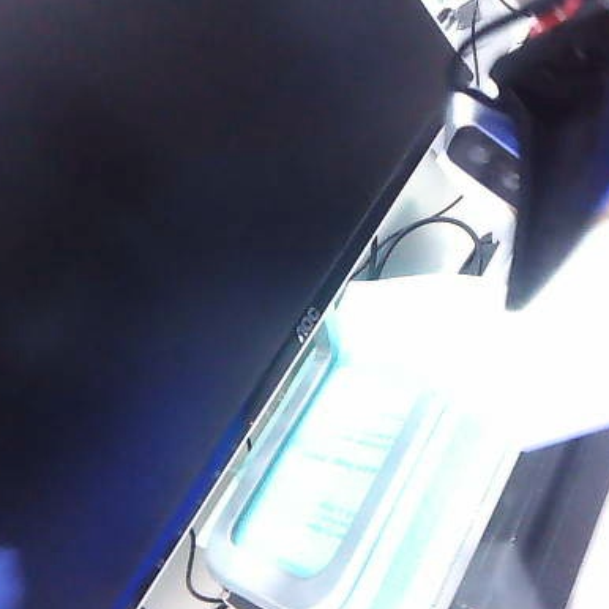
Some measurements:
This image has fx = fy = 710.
1. To centre the monitor at pixel 56,198 in the photo, should the monitor at pixel 56,198 be slid right or left, as seen from the camera?
A: right
B: left
A: right
2. With x increasing toward the image's left edge, which of the books at pixel 357,499 or the monitor at pixel 56,198 has the smaller x?
A: the books
B: the monitor
A: the books
